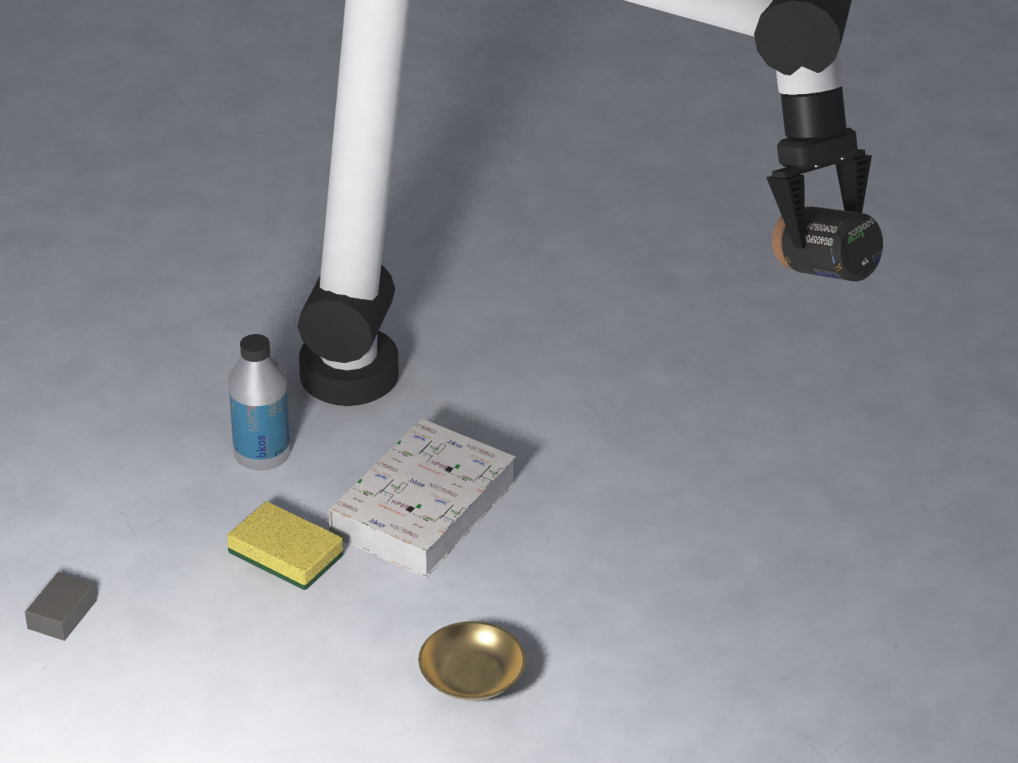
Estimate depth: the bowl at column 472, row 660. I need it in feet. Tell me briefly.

7 feet.

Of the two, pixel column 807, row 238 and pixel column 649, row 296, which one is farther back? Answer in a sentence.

Pixel column 649, row 296 is further.

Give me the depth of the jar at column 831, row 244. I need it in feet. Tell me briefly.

Around 7 feet.

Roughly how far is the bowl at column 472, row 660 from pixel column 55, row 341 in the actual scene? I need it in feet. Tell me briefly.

About 2 feet, straight-line.

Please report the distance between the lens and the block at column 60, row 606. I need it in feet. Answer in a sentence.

The camera is 7 feet from the block at column 60, row 606.

